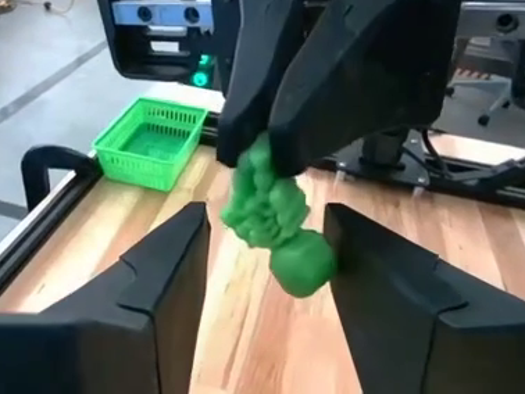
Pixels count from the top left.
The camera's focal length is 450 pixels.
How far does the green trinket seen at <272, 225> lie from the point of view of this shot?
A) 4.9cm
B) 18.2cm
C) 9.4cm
C) 9.4cm
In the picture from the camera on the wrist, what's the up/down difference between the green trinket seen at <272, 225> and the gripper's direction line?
Up: 0.8cm.
